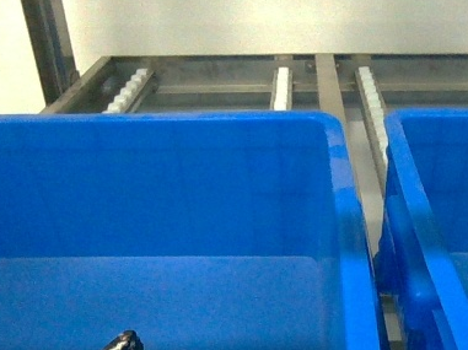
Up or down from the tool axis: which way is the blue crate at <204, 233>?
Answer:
down
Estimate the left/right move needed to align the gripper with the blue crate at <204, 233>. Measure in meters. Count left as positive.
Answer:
0.11
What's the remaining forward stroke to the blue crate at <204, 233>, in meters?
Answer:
0.34
